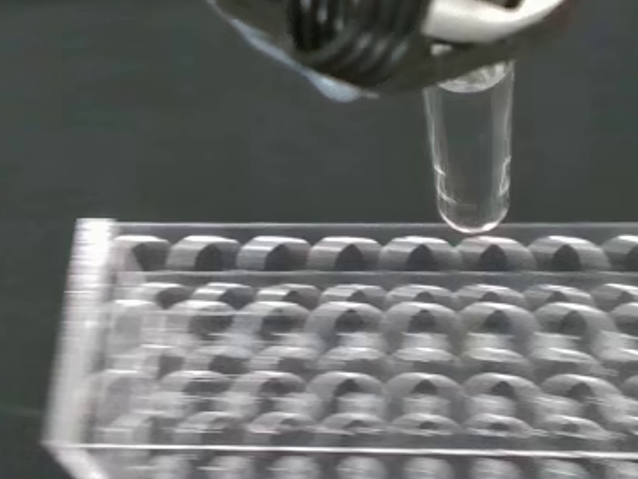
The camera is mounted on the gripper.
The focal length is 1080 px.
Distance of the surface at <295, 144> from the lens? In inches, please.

18.7 inches

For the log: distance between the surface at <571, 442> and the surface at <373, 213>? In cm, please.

12.5 centimeters

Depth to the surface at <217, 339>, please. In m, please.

0.423 meters

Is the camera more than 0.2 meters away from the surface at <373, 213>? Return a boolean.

true

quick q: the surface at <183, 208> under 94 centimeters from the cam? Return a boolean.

true

